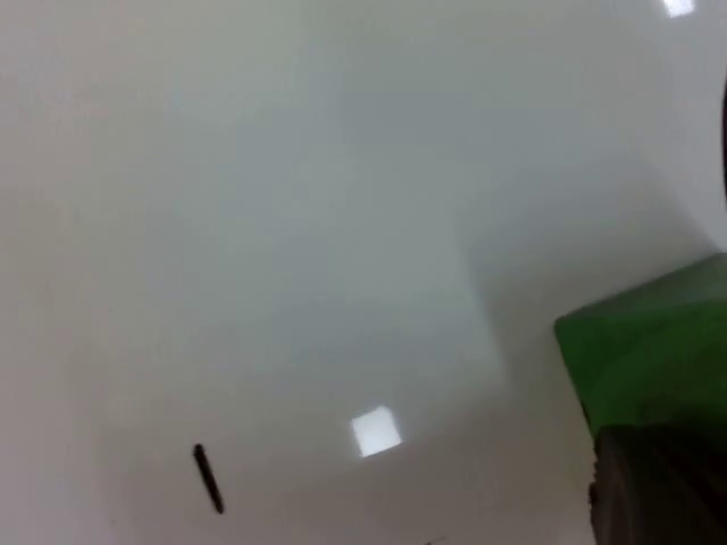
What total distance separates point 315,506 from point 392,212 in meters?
0.057

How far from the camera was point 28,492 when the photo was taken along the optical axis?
0.111 m

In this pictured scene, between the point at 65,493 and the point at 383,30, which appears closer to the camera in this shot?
the point at 65,493

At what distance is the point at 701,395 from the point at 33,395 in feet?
0.343

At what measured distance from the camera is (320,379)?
128mm

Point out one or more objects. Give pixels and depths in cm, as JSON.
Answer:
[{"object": "green cube", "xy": [650, 353], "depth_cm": 11.8}]

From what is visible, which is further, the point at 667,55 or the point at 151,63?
the point at 667,55

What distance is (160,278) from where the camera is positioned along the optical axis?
4.81 inches

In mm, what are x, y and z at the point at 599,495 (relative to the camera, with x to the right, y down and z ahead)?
(39, 36, 119)

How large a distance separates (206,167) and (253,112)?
14 millimetres

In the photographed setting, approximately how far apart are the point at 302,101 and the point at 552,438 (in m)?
0.083

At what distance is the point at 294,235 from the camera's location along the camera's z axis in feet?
0.429

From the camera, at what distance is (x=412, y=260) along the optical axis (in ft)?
0.449

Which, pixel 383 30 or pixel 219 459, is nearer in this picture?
pixel 219 459

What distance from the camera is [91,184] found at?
0.121 meters

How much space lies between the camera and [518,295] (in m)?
0.143

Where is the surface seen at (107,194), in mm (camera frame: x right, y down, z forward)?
(-45, -16, 122)

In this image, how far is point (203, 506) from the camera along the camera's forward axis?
0.388 feet
